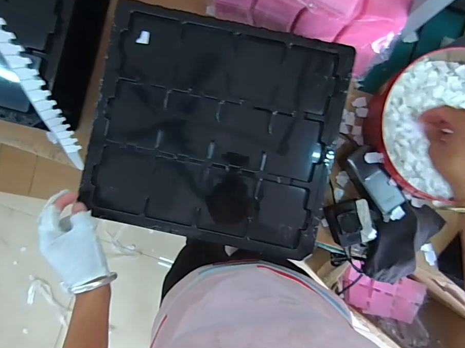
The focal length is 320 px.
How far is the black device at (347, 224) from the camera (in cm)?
61.2
